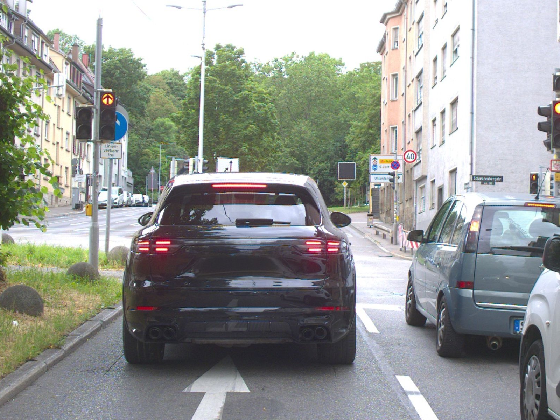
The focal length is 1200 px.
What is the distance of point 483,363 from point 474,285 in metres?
0.87

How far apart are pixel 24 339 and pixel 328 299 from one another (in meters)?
3.19

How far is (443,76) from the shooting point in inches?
2114

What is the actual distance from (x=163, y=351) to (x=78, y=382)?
0.73 meters

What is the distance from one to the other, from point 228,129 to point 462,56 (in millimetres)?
21363

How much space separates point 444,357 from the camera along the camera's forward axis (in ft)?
37.9

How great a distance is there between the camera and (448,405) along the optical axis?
8.73 metres

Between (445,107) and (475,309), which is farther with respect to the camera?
(445,107)

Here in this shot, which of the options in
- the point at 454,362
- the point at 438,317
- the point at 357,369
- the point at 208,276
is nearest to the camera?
the point at 208,276

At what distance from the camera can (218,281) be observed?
9.53 meters

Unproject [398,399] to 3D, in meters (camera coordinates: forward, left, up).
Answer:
(9.01, -0.89, -1.42)

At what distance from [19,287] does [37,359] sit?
5090 mm

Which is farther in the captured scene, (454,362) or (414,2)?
(414,2)

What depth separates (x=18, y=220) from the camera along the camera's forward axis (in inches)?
585

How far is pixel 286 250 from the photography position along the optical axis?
31.5ft

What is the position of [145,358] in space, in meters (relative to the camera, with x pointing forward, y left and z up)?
(10.16, 1.14, -1.25)

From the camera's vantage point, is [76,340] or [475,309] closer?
[475,309]

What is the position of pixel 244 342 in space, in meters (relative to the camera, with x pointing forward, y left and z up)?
(9.66, 0.29, -1.06)

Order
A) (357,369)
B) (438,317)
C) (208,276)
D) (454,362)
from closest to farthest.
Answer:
(208,276) < (357,369) < (454,362) < (438,317)

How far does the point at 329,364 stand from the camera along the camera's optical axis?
10185mm

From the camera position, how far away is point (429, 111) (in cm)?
5699

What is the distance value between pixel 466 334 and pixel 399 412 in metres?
2.74

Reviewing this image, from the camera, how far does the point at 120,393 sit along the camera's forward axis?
362 inches
